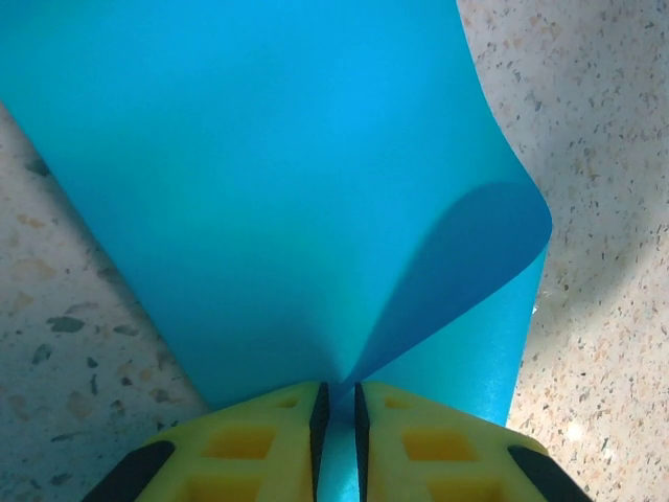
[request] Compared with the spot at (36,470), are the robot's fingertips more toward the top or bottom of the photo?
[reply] top
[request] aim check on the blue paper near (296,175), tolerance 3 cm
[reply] no
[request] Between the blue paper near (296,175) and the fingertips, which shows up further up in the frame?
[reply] the blue paper near (296,175)
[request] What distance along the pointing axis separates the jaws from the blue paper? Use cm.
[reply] approximately 1.5 cm
